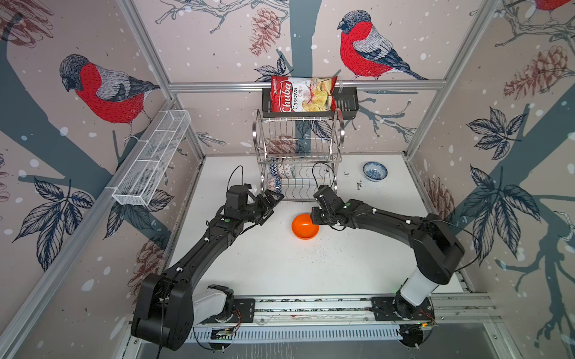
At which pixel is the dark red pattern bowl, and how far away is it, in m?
(281, 167), 1.005 m
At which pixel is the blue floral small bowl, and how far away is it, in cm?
(373, 170), 114.6 cm
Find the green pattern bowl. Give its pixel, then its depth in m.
(293, 169), 1.113 m
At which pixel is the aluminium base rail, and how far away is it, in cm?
(316, 319), 73.1 cm
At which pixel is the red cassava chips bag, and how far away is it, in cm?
(300, 94), 90.3 cm
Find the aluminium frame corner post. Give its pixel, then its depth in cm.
(141, 32), 78.7 cm
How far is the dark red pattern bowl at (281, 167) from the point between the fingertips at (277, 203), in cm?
21.9
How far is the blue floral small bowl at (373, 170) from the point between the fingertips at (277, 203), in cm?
58.7
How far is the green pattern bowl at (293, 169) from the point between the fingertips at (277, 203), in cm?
31.4
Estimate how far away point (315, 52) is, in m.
0.898
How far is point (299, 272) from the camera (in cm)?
83.7
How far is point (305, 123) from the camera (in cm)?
115.6
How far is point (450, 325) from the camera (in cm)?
75.5
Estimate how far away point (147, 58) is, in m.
0.852
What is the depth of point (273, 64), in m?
0.929
